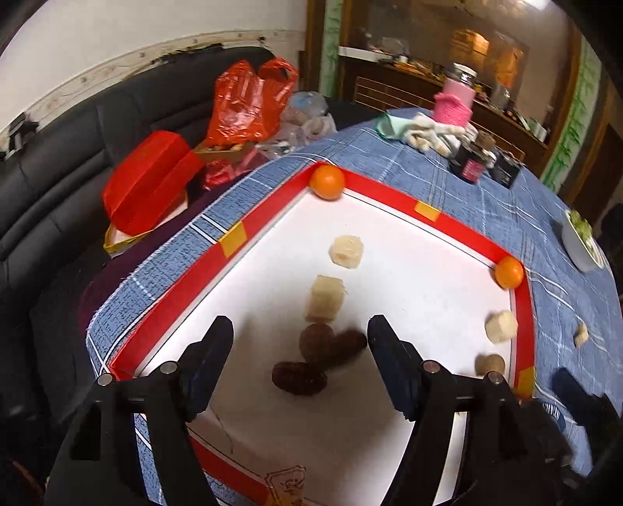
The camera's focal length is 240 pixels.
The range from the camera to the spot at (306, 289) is 17.2 cm.
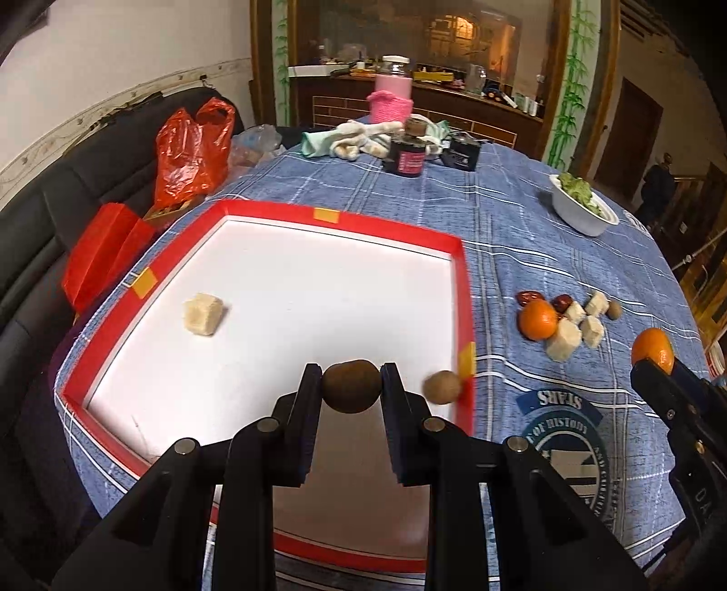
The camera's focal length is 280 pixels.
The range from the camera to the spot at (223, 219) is 28.9 cm.
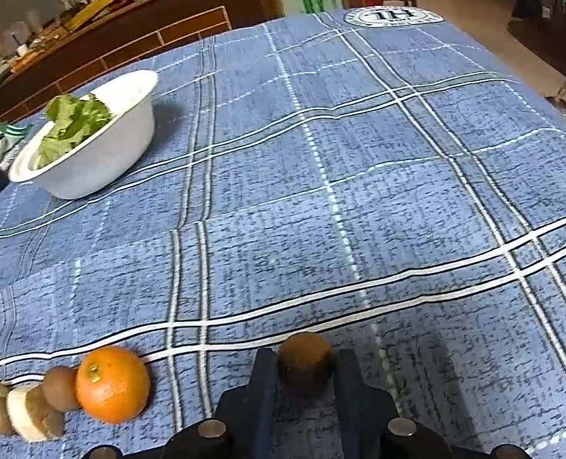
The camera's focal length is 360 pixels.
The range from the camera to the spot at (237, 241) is 18.7 cm.
